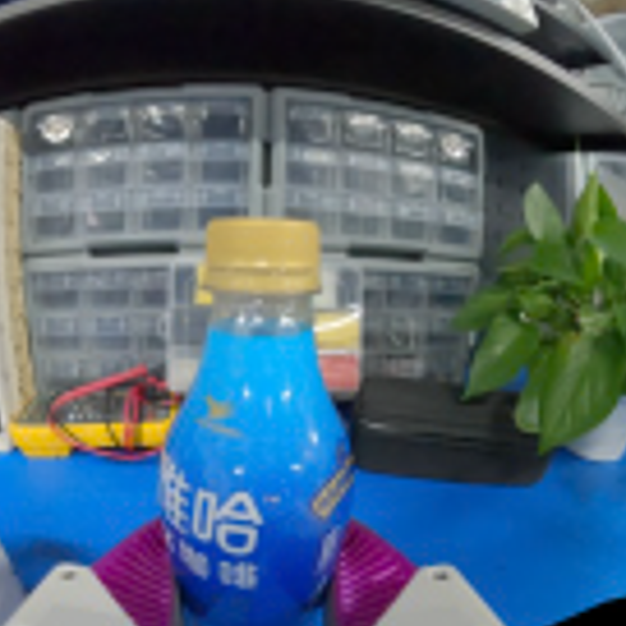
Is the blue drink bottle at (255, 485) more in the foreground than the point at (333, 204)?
yes
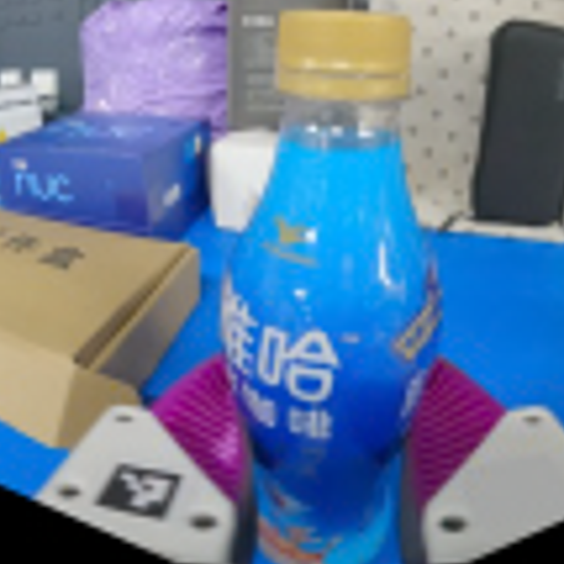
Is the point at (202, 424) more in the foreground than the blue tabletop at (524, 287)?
yes
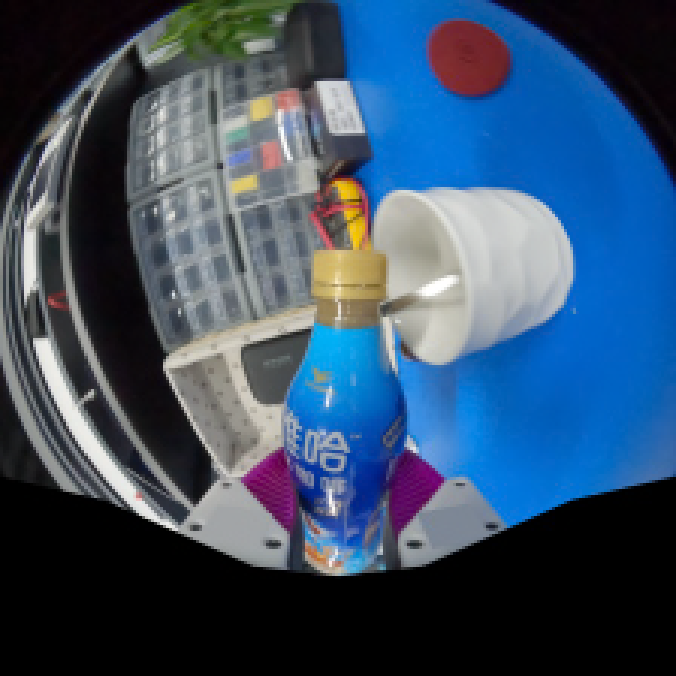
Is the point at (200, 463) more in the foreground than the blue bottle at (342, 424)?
no
